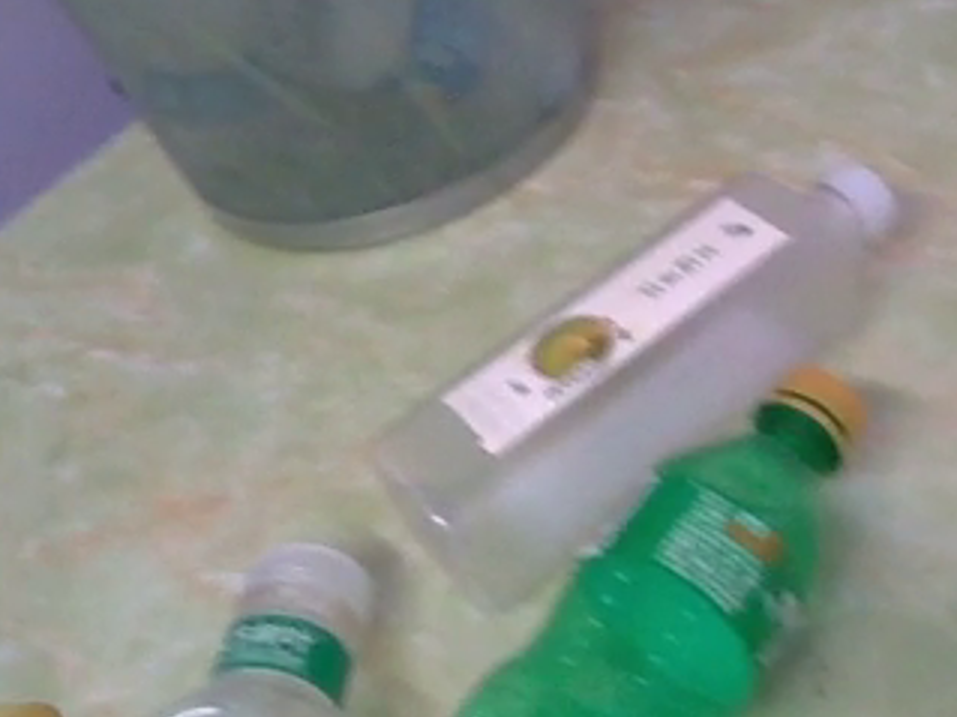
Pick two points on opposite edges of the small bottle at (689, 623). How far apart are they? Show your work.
Physical size ≈ 5.3 cm
Edges: (604, 551), (758, 680)
Size in pixels = sqrt((758 - 604)^2 + (680 - 551)^2) = 201 px
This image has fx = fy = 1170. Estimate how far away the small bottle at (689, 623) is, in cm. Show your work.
Depth = focal length * physical size / size in pixels = 1170 * 5.3 / 201 = 30.9 cm
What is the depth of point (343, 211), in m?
0.518
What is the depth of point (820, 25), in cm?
58.1
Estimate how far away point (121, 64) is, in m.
0.484
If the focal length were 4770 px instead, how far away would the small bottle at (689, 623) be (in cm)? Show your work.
Depth = focal length * physical size / size in pixels = 4770 * 5.3 / 201 = 125.8 cm
